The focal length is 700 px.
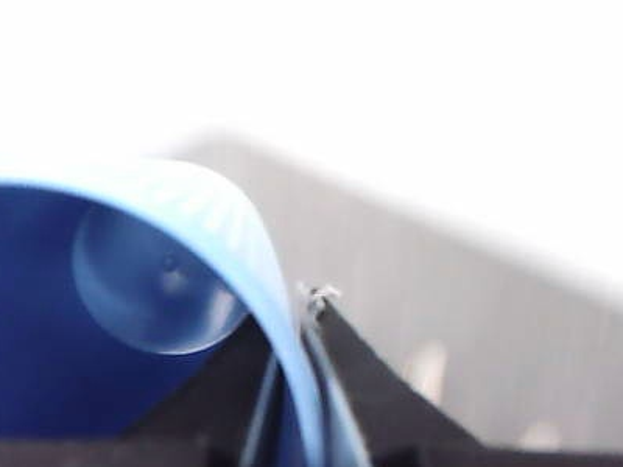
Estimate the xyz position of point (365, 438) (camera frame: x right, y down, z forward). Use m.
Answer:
(0.006, 0.024, 0.084)

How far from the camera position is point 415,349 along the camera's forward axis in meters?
0.695

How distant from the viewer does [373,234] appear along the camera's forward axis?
2.736 feet

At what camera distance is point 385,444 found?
0.269 ft

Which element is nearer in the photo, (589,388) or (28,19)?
(589,388)

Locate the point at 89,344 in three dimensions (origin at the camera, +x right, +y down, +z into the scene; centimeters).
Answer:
(-6.2, 3.1, 19.7)

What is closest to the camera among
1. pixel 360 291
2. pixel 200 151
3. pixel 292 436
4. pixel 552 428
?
pixel 292 436

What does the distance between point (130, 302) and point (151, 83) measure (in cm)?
81.4

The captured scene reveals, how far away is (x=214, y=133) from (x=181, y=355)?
0.838m

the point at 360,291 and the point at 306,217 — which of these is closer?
the point at 360,291

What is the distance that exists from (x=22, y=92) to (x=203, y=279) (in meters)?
0.825

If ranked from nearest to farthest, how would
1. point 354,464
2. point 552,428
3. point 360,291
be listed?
point 354,464 < point 552,428 < point 360,291

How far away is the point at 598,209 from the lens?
0.782 metres

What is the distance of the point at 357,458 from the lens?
0.266 feet

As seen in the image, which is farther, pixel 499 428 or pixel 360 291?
pixel 360 291

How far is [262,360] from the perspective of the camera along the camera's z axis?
0.103 metres

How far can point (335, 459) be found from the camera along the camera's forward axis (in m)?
0.093

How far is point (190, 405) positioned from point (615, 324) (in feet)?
2.325

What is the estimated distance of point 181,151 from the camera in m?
0.994

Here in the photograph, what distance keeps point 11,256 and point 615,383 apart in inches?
24.28

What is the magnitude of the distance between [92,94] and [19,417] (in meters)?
0.860

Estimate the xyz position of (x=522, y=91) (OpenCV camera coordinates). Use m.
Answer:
(0.231, -0.156, 0.763)

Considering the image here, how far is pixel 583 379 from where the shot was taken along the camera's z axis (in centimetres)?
66.7
